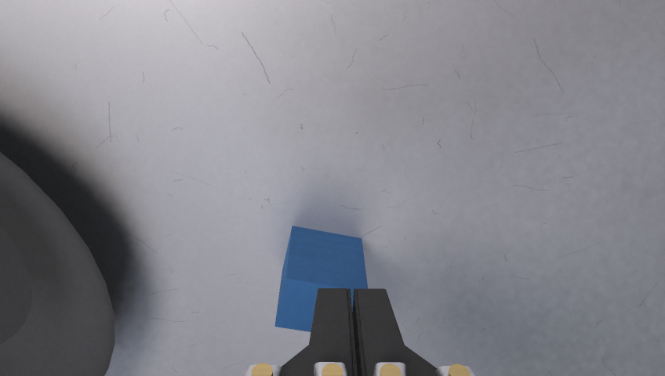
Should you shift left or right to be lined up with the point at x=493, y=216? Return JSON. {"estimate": "right"}
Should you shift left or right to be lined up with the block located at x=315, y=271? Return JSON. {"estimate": "left"}
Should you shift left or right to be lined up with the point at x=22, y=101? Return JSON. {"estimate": "left"}
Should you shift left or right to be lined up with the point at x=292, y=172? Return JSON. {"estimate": "left"}
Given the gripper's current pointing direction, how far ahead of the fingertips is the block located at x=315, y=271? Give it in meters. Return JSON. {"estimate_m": 0.04}
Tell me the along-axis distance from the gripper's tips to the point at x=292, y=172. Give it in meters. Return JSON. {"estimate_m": 0.07}
